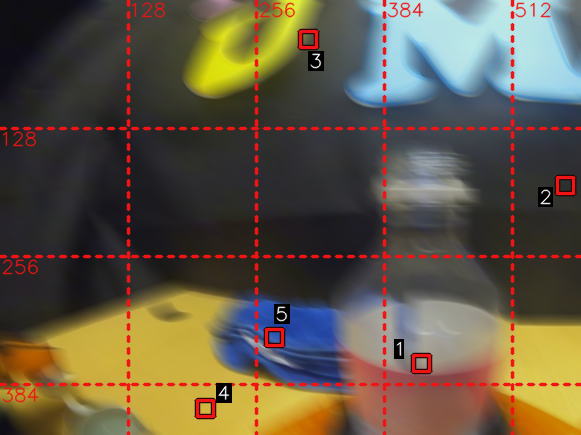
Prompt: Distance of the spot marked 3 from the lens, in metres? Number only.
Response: 0.507

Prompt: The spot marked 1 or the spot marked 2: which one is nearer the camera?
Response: spot marked 1

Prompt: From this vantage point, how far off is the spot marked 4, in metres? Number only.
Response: 0.235

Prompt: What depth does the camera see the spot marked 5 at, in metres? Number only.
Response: 0.307

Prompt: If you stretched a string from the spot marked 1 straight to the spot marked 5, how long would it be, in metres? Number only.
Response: 0.265

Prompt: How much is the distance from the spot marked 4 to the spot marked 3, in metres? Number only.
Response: 0.639

